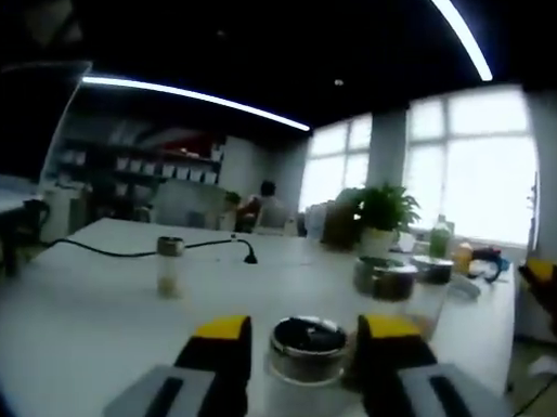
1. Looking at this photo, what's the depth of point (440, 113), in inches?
~83 inches
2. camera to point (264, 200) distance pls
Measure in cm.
~287 centimetres
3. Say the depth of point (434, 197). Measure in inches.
~85 inches
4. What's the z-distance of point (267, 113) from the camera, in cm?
~377 centimetres
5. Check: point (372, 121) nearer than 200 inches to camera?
yep
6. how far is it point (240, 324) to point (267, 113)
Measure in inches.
~160 inches
